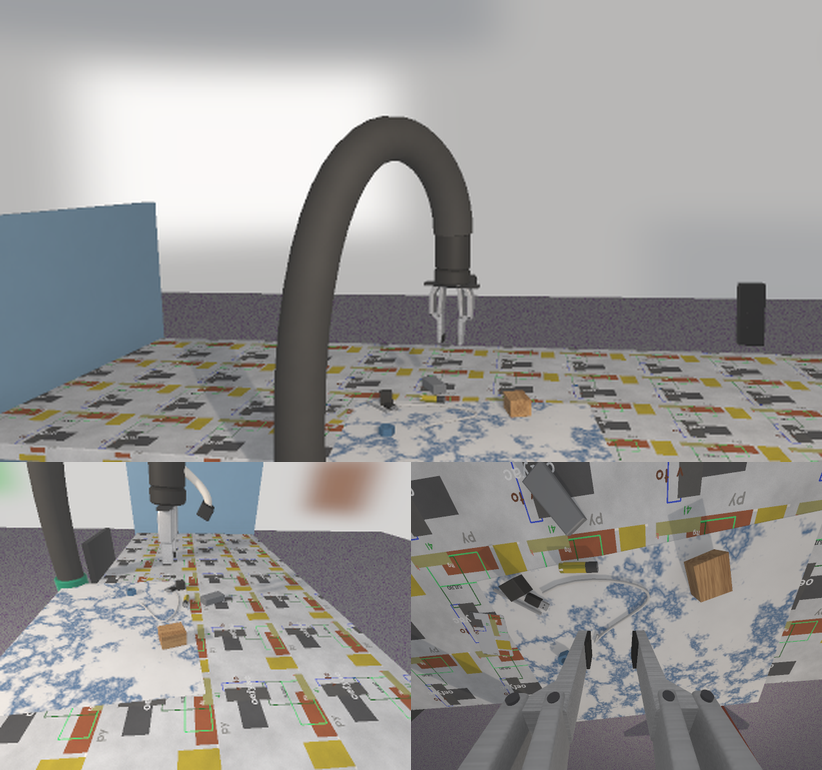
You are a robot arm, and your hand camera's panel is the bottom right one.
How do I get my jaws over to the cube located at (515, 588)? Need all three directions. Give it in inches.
left 4.9 in; up 0.4 in; forward 4.4 in
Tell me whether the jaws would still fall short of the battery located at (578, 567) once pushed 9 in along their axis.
nope
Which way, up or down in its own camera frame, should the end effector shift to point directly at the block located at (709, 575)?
up
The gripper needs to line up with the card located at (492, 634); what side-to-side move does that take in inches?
left 8.0 in
